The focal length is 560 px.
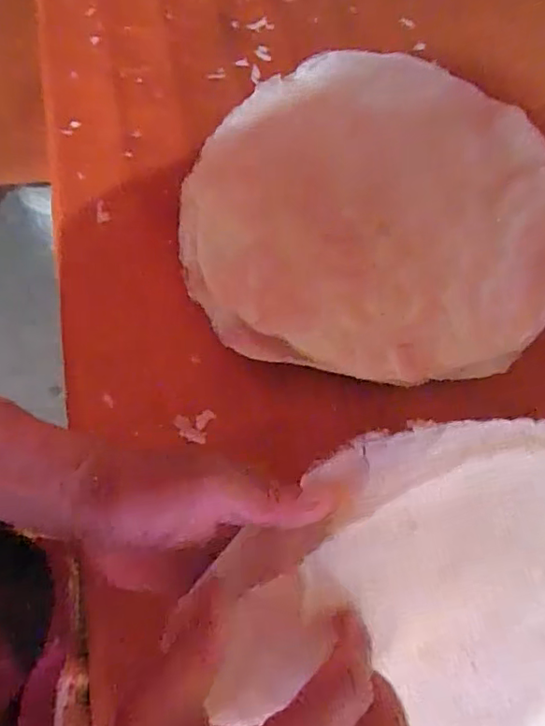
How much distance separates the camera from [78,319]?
1.640ft

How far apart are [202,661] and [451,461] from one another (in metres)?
0.14

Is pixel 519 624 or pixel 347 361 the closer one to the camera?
pixel 519 624

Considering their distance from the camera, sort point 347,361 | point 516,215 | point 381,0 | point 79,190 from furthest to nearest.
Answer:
point 381,0, point 79,190, point 516,215, point 347,361

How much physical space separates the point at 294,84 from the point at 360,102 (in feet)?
0.25

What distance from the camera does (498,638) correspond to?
1.004 ft

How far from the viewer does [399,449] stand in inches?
10.61

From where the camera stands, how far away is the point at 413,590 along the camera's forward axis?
281 mm

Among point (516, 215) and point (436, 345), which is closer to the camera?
point (436, 345)

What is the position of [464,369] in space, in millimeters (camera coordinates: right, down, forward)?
(158, 5, 450)

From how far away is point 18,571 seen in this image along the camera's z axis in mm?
338

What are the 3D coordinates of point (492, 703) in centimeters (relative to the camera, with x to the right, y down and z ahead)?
(12.6, 19.3, 32.1)

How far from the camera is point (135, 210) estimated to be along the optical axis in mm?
538

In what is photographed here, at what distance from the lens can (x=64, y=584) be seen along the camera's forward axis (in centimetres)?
36.1

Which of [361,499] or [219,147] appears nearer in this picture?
[361,499]

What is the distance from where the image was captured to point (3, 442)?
27.9 cm

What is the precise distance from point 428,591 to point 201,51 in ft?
2.08

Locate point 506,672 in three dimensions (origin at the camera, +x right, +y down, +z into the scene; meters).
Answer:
(0.132, 0.174, 0.315)

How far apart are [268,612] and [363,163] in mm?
422

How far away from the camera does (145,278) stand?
50.2 centimetres

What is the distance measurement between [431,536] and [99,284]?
363 millimetres

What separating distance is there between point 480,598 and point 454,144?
43.3cm

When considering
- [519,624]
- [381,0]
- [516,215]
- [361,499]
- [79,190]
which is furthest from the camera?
[381,0]
